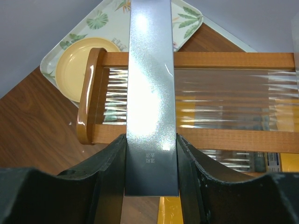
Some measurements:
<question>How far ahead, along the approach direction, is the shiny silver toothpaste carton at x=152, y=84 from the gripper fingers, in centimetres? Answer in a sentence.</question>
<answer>Measured along the approach axis, the fingertips are short of the shiny silver toothpaste carton at x=152, y=84 by 2.9 cm.</answer>
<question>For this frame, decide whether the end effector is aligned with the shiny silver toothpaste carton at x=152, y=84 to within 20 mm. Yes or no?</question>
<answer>no</answer>
